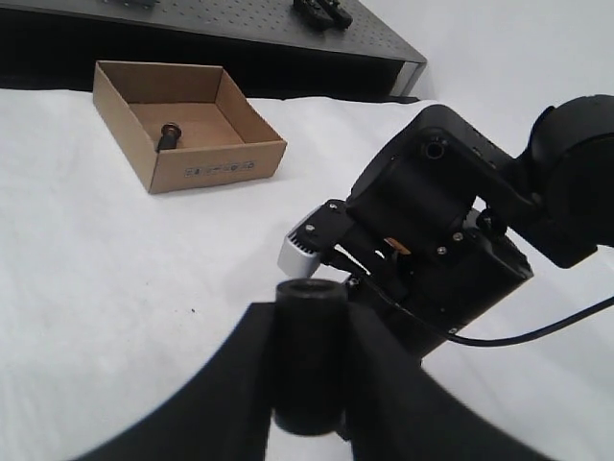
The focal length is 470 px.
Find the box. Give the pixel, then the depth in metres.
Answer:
(206, 166), 0.460 metres

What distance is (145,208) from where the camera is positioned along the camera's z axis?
427 mm

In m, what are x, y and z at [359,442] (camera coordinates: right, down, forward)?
(0.010, 0.046, 0.095)

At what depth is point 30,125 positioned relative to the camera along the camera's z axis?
0.445 metres

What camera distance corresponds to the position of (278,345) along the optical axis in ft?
0.356

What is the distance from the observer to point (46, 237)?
1.196 ft

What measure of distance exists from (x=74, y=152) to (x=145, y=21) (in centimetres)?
21.2

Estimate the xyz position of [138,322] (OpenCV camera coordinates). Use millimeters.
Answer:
(-122, 81, 344)

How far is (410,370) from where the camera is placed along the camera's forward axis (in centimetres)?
8.5

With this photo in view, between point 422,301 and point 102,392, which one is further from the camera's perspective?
point 102,392

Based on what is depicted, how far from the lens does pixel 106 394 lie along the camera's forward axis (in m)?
0.300

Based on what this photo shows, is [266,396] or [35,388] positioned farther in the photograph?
[35,388]

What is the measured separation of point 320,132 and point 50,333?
437 mm

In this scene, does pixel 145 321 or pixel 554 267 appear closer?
pixel 145 321

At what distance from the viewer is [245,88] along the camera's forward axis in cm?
70.2

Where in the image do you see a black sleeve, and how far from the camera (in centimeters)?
(309, 369), 10.7 centimeters

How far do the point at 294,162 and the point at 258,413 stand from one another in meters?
0.498

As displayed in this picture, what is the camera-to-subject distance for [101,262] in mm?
368

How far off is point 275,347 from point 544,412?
0.427m
